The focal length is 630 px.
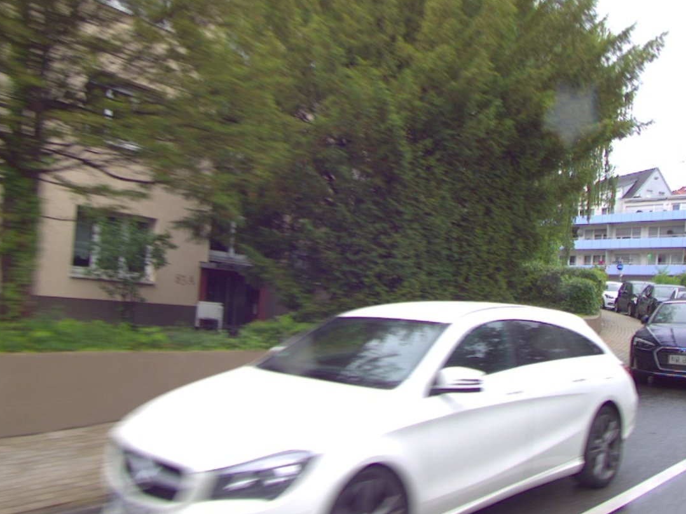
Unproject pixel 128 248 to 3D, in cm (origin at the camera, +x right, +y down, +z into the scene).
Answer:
(-404, -15, 1172)

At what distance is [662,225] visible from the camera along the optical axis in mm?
68944

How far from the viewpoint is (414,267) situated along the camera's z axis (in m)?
9.39

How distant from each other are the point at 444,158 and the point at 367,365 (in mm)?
4456

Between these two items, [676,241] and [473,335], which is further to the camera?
[676,241]

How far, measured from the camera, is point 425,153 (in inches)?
361

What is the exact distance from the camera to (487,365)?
4.80 m

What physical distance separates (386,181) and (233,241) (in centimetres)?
395

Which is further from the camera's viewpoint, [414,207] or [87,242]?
[87,242]

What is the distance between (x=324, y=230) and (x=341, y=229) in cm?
28

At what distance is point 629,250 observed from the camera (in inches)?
2793

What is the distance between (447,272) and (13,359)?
663 centimetres

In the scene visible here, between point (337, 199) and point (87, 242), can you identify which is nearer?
point (337, 199)

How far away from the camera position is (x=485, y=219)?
1030cm

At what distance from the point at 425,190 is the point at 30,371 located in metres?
5.65

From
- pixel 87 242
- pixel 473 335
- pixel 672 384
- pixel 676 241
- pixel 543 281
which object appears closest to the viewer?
pixel 473 335

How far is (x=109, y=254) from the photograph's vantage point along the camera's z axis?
11.4m

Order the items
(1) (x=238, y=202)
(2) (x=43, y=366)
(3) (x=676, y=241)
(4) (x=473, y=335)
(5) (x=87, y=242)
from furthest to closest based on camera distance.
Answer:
(3) (x=676, y=241), (5) (x=87, y=242), (1) (x=238, y=202), (2) (x=43, y=366), (4) (x=473, y=335)

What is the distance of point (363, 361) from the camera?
541 centimetres

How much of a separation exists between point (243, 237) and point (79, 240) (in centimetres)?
473

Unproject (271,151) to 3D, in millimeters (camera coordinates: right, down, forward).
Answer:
(-795, -1115, 6992)

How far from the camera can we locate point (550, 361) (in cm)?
465

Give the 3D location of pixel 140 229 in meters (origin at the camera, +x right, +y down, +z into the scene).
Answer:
(-4.56, -0.60, 13.98)
